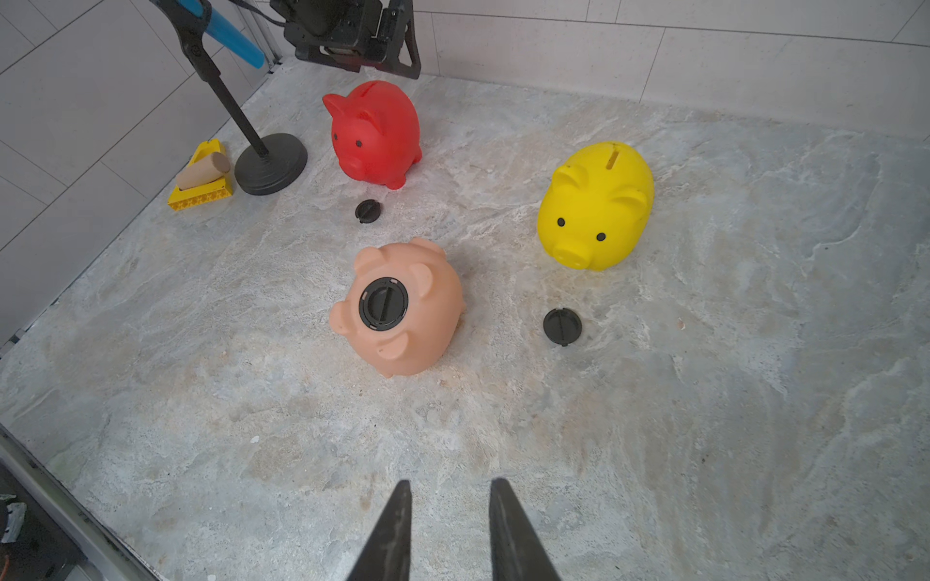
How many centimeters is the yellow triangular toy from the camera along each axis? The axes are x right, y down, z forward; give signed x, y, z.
[-38.6, -16.3, 51.0]
